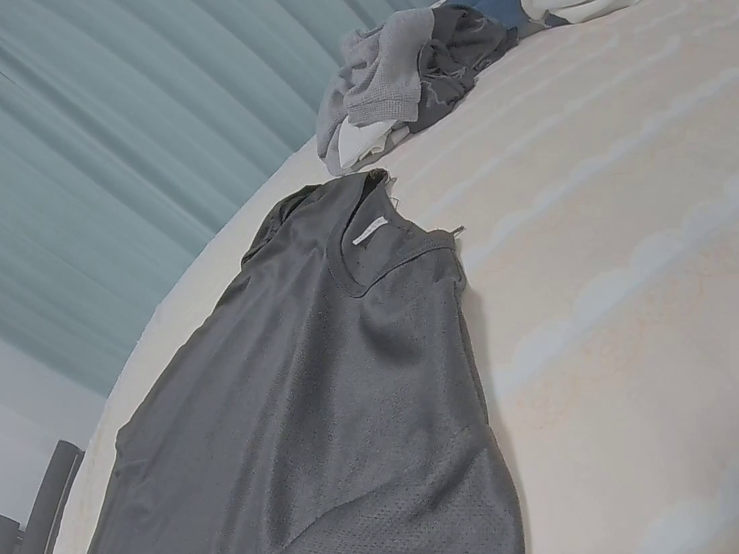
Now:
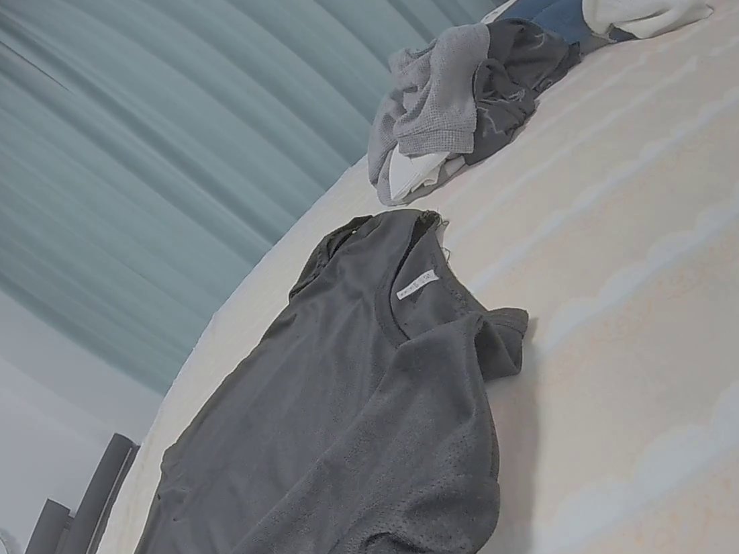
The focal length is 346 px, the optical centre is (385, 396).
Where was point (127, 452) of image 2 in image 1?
[73, 458]
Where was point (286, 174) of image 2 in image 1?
[231, 163]
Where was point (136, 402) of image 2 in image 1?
[80, 407]
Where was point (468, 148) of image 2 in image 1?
[412, 117]
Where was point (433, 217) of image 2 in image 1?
[382, 174]
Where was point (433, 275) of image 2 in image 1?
[384, 220]
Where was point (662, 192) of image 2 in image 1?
[582, 131]
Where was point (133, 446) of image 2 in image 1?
[79, 452]
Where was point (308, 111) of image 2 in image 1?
[254, 100]
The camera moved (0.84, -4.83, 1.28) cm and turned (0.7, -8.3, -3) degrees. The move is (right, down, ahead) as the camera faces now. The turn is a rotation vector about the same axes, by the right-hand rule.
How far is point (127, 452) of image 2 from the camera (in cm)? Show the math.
In image 1: (73, 458)
Lens distortion: too large to triangulate
Estimated depth ≈ 210.7 cm
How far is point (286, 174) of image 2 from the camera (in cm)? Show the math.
In image 1: (231, 163)
Lens distortion: too large to triangulate
Estimated depth ≈ 141.3 cm
